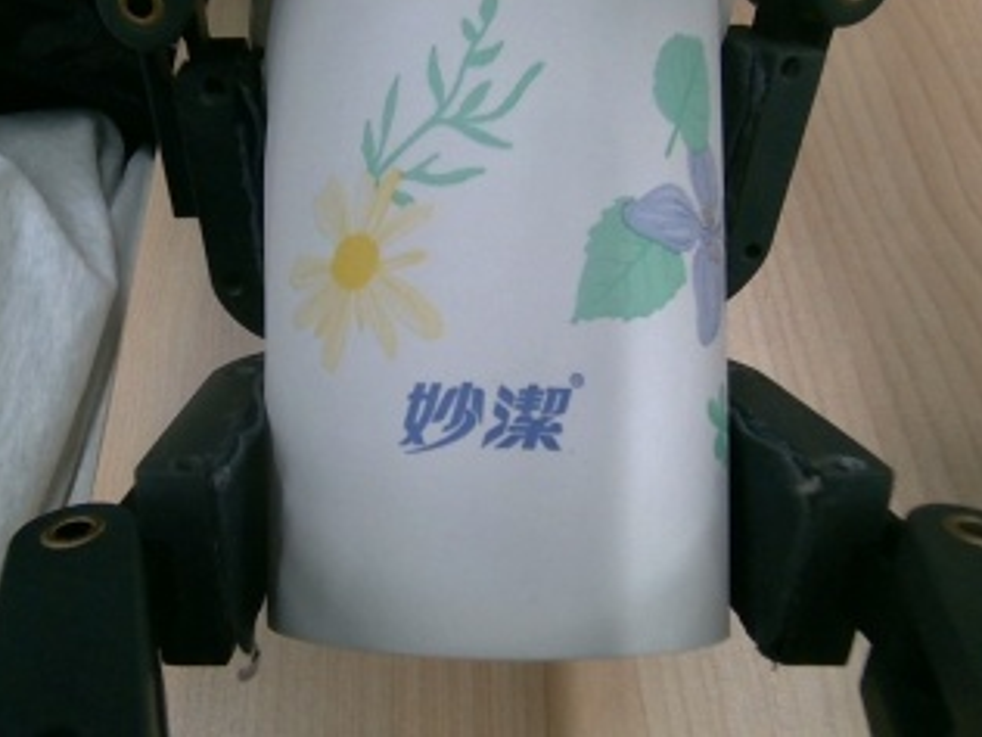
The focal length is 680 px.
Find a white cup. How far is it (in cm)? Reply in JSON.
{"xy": [495, 393], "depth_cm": 6.2}
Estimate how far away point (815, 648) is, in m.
0.070
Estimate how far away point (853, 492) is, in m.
0.063
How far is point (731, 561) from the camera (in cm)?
7.8
